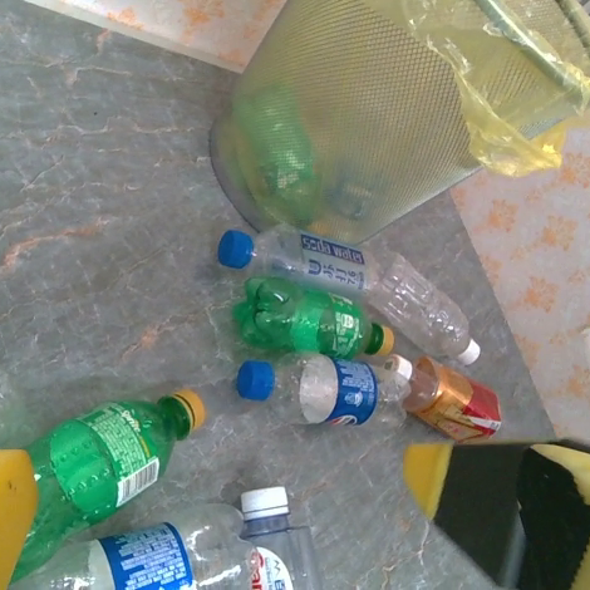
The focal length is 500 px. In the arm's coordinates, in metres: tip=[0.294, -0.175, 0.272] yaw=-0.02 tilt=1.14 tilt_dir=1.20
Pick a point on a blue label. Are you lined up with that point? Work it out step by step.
Blue label: pixel (148, 559)
Going straight down, the gripper lands at: (3, 556)
Offset right in the picture: about 0.063 m
Offset up in the picture: about -0.002 m
Picture right, in the arm's axes = (cos(yaw), sin(yaw)) = (cos(-0.02), sin(-0.02)) = (1.000, -0.020)
Picture up, in the arm's axes = (-sin(yaw), cos(yaw)) = (0.020, 1.000)
Move = offset right * picture right + offset up * picture up = 0.063 * (1.000, -0.020) + (-0.002) * (0.020, 1.000) = (0.063, -0.003) m
New position = tip + move = (0.294, -0.175) + (0.063, -0.003) = (0.357, -0.178) m
Length of the move = sqrt(0.063^2 + (-0.003)^2) = 0.063 m
Lined up (within 0.02 m)? 0.063 >= 0.02, so no
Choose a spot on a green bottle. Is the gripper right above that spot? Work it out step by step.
Green bottle: pixel (103, 457)
Going straight down, the gripper lands at: (3, 556)
Offset right in the picture: about 0.027 m
Offset up in the picture: about 0.046 m
Picture right, in the arm's axes = (cos(yaw), sin(yaw)) = (cos(-0.02), sin(-0.02)) = (1.000, -0.020)
Picture up, in the arm's axes = (-sin(yaw), cos(yaw)) = (0.020, 1.000)
Move = offset right * picture right + offset up * picture up = 0.027 * (1.000, -0.020) + 0.046 * (0.020, 1.000) = (0.028, 0.045) m
New position = tip + move = (0.294, -0.175) + (0.028, 0.045) = (0.322, -0.130) m
Length of the move = sqrt(0.028^2 + 0.045^2) = 0.053 m
Lined up (within 0.02 m)? 0.053 >= 0.02, so no
